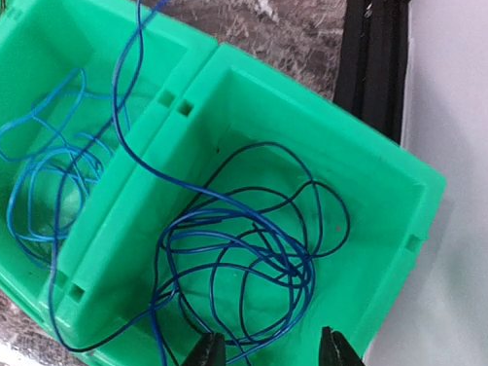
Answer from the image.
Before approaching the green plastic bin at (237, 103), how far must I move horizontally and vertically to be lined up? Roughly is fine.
left by 2 cm, up by 5 cm
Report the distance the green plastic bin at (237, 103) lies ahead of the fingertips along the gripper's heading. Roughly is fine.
10 cm
